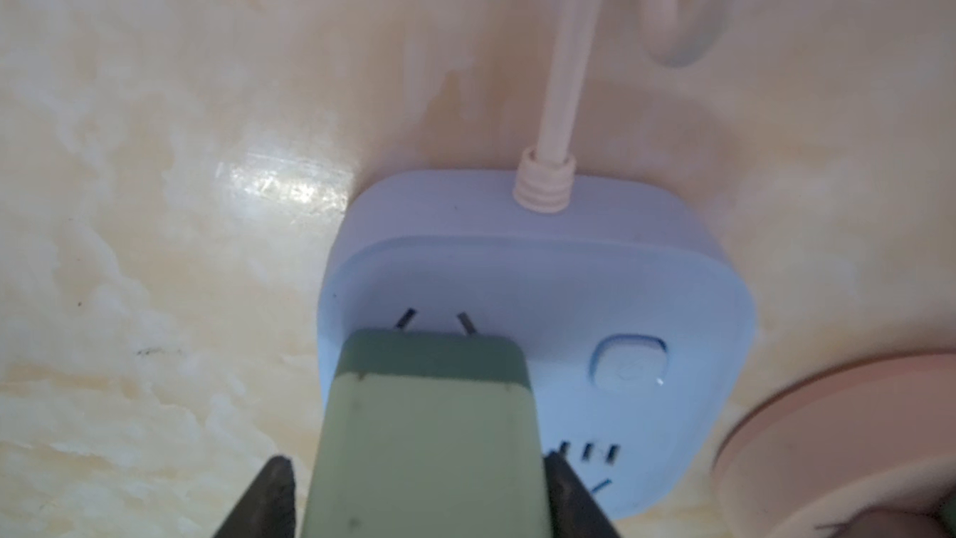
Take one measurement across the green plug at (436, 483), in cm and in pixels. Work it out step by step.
Actual size ≈ 4.0 cm
Opposite edges: (311, 483), (546, 483)
Size in pixels = 546 − 311 = 235 px
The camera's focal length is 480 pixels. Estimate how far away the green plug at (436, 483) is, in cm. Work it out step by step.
Distance = focal length × actual size / size in pixels = 480 × 4.0 / 235 = 8.2 cm
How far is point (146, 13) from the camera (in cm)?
10.6
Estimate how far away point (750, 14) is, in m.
0.098
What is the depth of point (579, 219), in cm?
10.1
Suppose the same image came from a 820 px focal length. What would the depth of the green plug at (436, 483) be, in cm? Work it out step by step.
Distance = focal length × actual size / size in pixels = 820 × 4.0 / 235 = 14.0 cm
